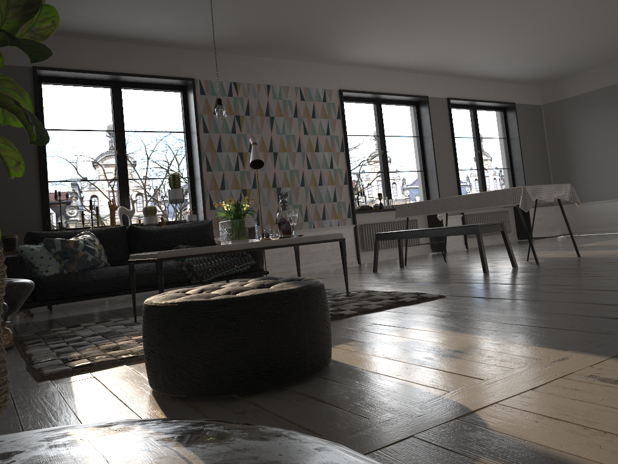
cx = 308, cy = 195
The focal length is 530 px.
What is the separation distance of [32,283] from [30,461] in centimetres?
357

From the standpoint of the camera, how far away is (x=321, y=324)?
1982 mm

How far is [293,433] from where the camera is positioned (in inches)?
11.5

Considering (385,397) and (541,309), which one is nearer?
(385,397)

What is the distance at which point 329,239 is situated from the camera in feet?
13.2

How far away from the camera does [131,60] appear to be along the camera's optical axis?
6.38 meters

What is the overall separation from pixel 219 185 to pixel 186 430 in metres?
6.61

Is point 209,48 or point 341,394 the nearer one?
point 341,394

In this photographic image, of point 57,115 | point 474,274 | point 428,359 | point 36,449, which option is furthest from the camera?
point 57,115

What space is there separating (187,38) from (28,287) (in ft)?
13.0

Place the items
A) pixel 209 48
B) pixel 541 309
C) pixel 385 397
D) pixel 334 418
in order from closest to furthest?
pixel 334 418 → pixel 385 397 → pixel 541 309 → pixel 209 48

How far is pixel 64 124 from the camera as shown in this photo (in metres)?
34.9

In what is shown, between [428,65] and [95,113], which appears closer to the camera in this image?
[428,65]

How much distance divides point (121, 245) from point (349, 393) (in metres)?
3.81

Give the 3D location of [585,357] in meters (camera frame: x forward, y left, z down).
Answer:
(1.85, -0.96, 0.56)

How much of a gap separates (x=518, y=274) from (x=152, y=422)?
4718mm

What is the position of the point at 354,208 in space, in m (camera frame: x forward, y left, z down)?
(7.86, -0.67, 0.20)

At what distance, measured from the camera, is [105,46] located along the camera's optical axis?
6.24 meters

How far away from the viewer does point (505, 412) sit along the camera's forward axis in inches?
55.8

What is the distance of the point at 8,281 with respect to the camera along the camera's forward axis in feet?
10.6

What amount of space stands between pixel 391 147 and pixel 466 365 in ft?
160

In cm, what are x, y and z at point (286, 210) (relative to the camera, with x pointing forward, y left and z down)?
(433, 18, 12)

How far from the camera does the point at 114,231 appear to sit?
5.01m
